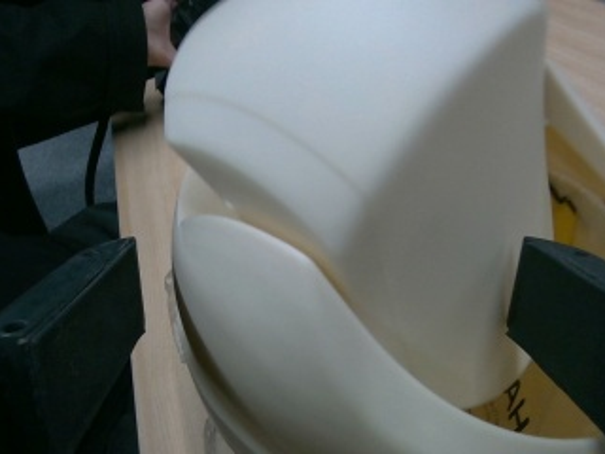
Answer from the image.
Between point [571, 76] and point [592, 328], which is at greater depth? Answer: point [571, 76]
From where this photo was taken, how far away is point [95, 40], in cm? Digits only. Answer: 37
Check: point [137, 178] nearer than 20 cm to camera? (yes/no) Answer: No
